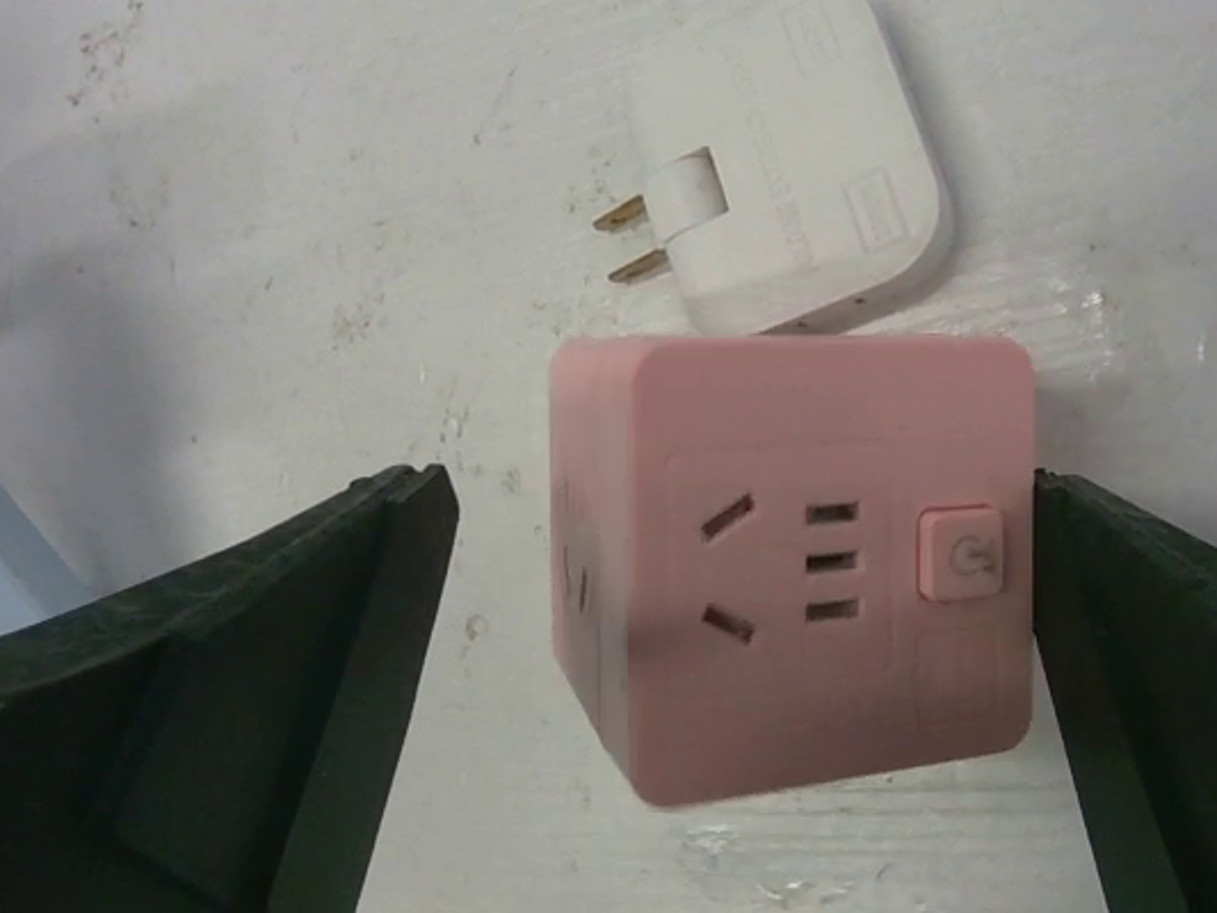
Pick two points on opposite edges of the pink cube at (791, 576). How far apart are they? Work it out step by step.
Physical span ~ 5.6 cm
Edge pixels: (791, 341), (791, 786)
Span in pixels = 786 - 341 = 445 px
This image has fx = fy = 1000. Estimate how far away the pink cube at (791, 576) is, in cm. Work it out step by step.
Distance = focal length * physical span / span in pixels = 1000 * 5.6 / 445 = 12.6 cm
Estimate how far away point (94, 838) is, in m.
0.069
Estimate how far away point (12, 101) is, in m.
0.301
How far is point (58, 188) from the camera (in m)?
0.290
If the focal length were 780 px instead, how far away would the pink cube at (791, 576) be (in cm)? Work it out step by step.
Distance = focal length * physical span / span in pixels = 780 * 5.6 / 445 = 9.8 cm
